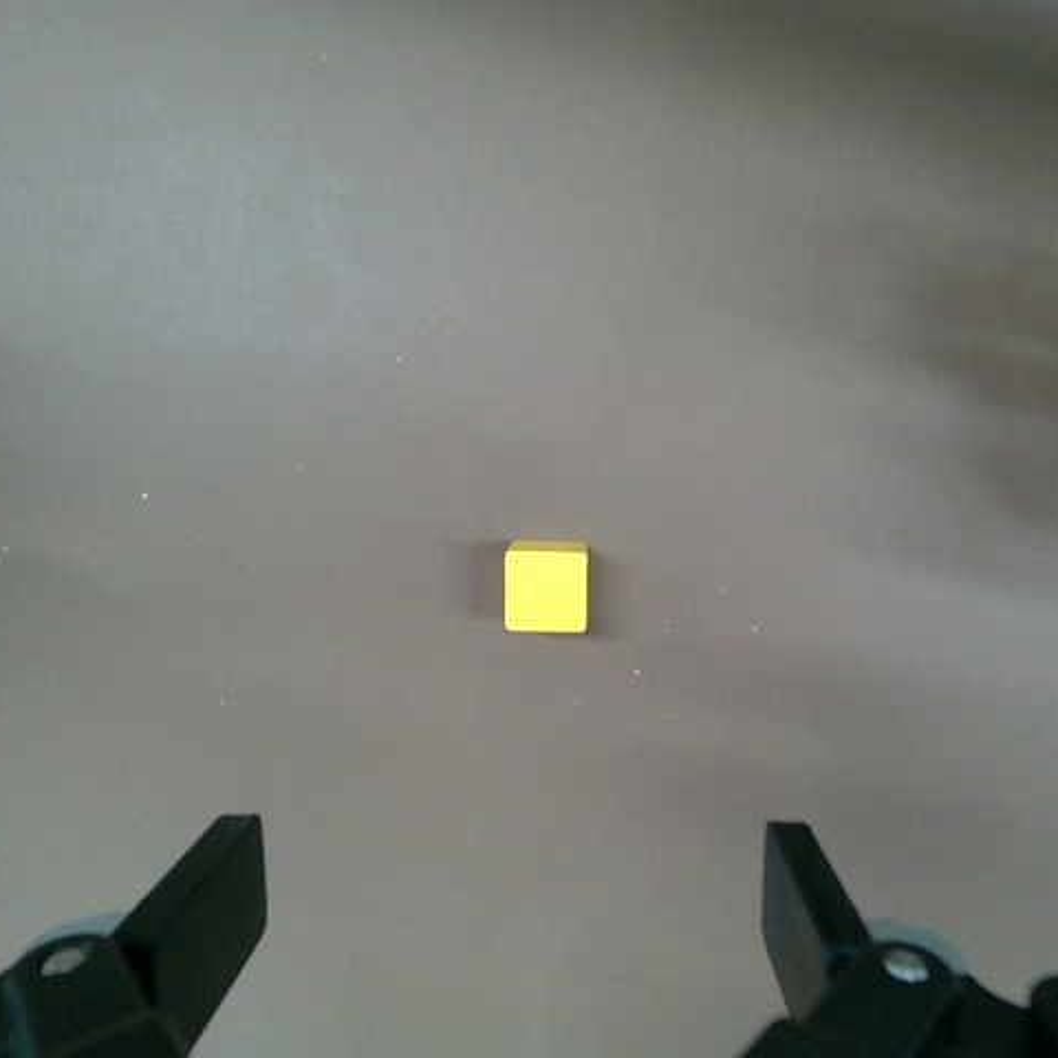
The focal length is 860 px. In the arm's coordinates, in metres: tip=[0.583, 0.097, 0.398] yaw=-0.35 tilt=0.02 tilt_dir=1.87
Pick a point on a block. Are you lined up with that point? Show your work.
Block: pixel (545, 571)
Spot straight below the gripper: (563, 576)
Offset right in the picture ≈ -0.011 m
Offset up in the picture ≈ 0.003 m
Picture right, in the arm's axes = (cos(yaw), sin(yaw)) = (cos(-0.35), sin(-0.35)) = (0.939, -0.343)
Picture up, in the arm's axes = (-sin(yaw), cos(yaw)) = (0.343, 0.939)
Move = offset right × picture right + offset up × picture up = -0.011 × (0.939, -0.343) + 0.003 × (0.343, 0.939) = (-0.009, 0.007) m
Target = tip + move = (0.583, 0.097) + (-0.009, 0.007) = (0.574, 0.104) m
Distance to move = √((-0.009)² + 0.007²) = 0.011 m
Lined up (within 0.02 m)? 0.011 < 0.02, so yes
